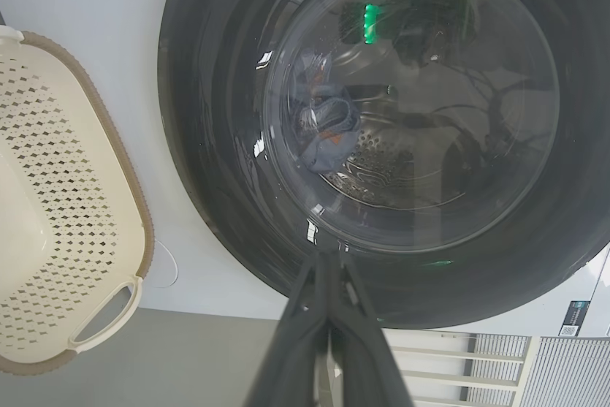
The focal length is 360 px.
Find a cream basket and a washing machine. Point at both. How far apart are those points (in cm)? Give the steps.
Cream basket: at (12, 231), depth ≈ 40.9 cm
Washing machine: at (508, 63), depth ≈ 33.6 cm
Difference in the image plane ≈ 57.3 cm
Depth difference = 40.9 − 33.6 = 7.3 cm
Distance = √(difference in the image plane² + depth difference²) = √(57.3² + 7.3²) = 57.8 cm
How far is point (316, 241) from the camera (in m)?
0.421
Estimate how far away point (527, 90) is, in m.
0.335
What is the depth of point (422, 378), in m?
0.563
